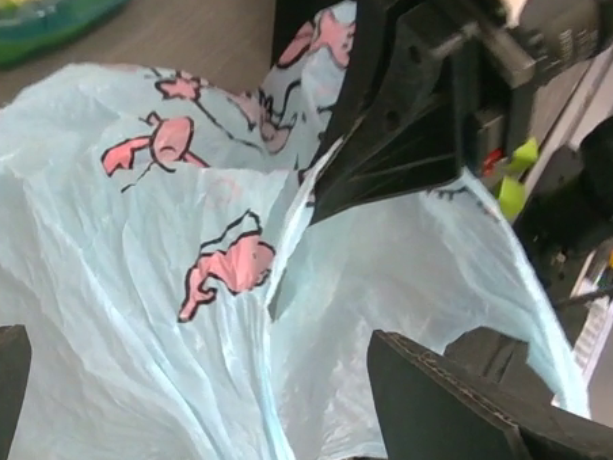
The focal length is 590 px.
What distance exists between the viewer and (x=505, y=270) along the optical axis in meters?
0.327

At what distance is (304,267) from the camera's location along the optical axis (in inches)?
15.27

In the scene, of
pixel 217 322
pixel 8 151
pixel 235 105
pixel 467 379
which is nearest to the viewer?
pixel 467 379

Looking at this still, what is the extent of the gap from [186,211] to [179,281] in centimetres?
3.5

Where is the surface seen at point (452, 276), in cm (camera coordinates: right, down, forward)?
(8.1, 2.7, 35.2)

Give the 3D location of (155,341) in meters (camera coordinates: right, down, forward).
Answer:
(-0.059, 0.043, 0.222)

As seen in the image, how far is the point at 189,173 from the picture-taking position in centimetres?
26.4

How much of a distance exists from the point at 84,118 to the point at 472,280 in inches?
9.34

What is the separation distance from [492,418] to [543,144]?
61.1 cm

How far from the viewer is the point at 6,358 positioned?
0.397 ft

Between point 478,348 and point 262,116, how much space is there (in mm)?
271

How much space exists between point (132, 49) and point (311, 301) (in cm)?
29.6

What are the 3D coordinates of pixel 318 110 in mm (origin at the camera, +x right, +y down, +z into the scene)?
(5, -70, 355)

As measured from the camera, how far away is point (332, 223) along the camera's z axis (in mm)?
383

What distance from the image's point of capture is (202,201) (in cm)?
25.4

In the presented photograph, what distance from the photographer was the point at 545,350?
1.030 ft

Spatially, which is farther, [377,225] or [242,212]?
[377,225]

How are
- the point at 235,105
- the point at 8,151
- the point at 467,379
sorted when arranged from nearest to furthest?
the point at 467,379 < the point at 8,151 < the point at 235,105

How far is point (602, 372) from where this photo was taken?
54.7 cm

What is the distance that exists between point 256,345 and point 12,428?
0.333 ft

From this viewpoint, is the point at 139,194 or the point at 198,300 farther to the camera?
the point at 139,194

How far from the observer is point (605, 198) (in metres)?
0.504

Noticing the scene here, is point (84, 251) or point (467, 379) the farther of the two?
point (84, 251)
